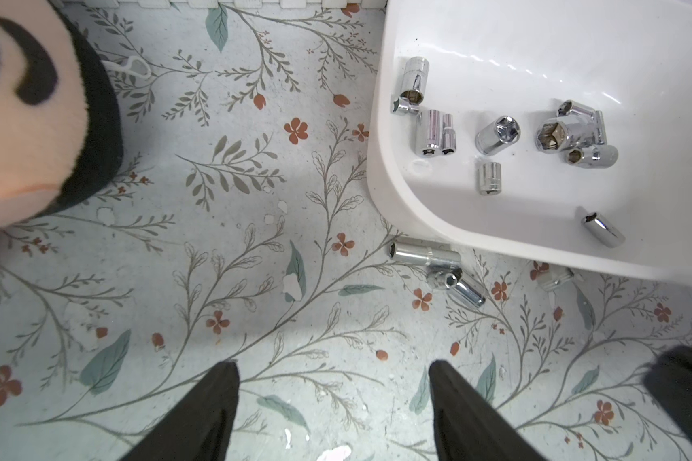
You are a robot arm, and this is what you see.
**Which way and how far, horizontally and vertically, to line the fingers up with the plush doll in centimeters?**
11.0 cm left / 6.7 cm up

